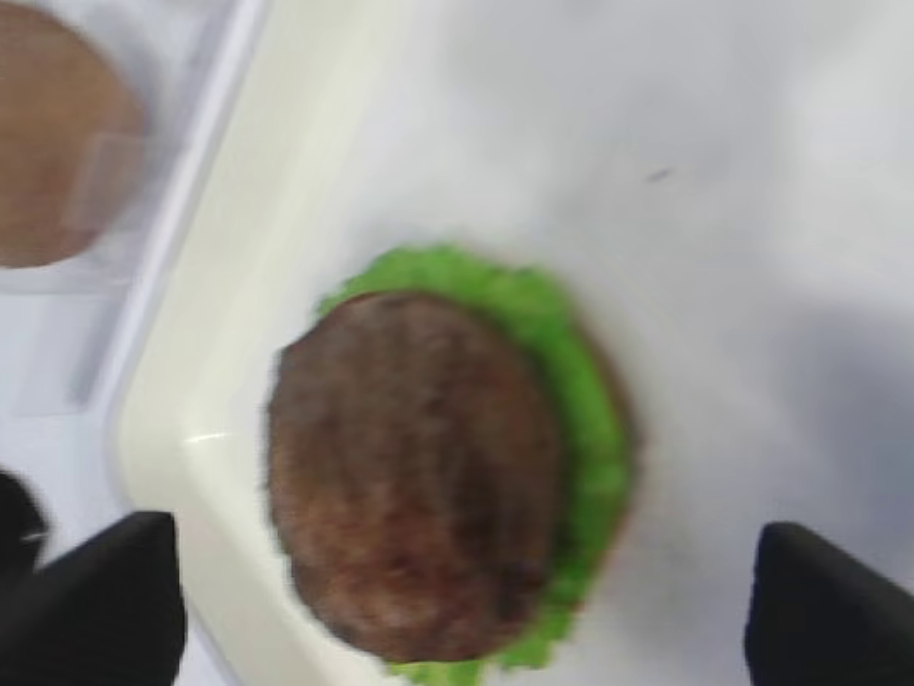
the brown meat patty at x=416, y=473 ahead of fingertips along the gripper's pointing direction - 2.2 in.
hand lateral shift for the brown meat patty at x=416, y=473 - Left: 0.5 in.
